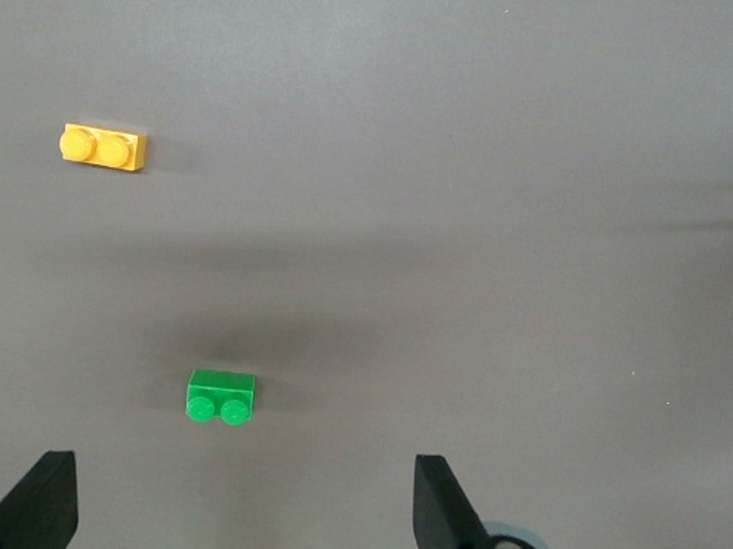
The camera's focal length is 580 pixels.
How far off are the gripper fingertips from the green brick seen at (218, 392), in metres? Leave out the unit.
0.399
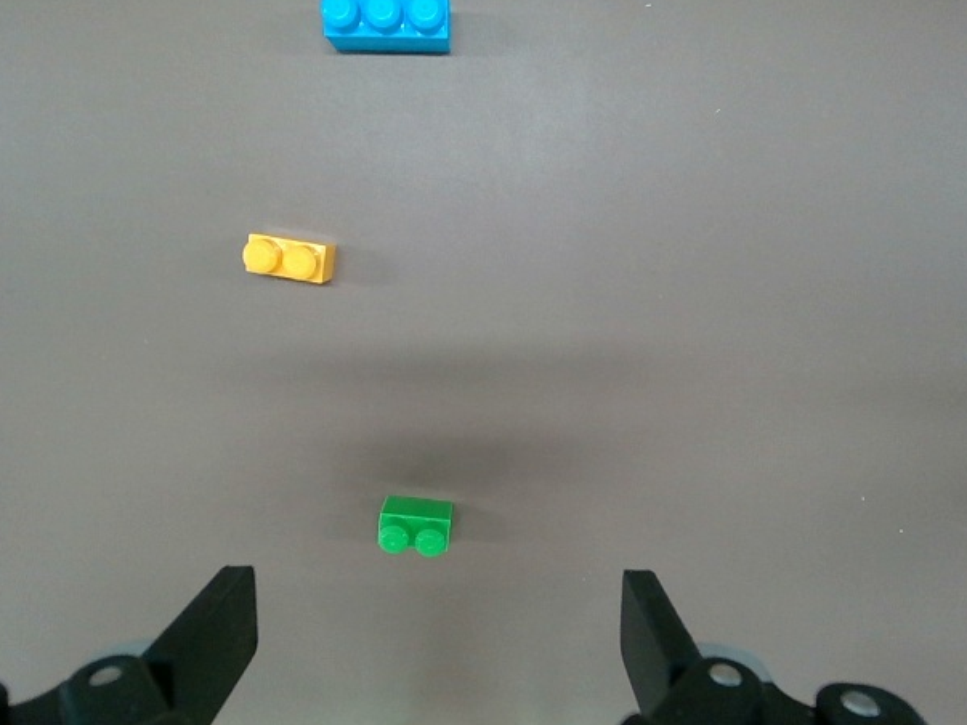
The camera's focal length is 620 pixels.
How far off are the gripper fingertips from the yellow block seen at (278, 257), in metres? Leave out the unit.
0.390
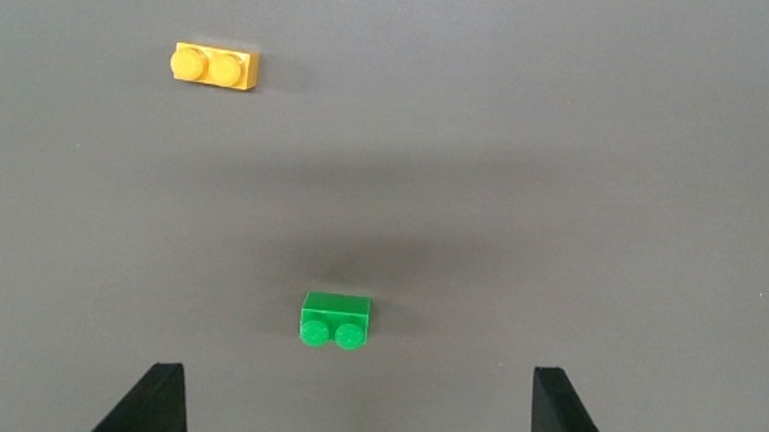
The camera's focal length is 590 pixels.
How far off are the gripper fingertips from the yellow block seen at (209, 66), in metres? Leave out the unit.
0.391
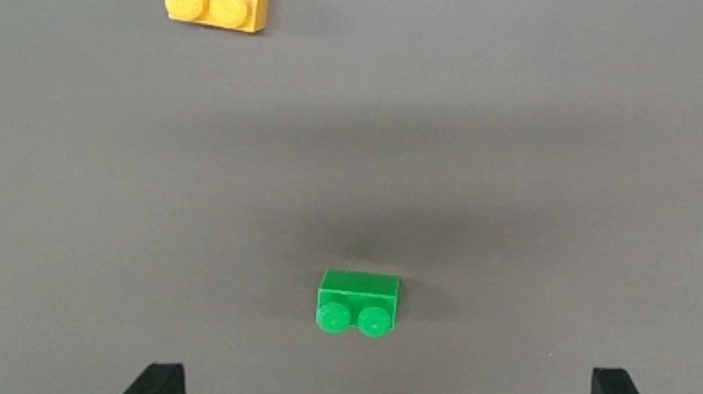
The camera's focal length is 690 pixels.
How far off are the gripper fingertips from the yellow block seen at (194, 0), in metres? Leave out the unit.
0.390
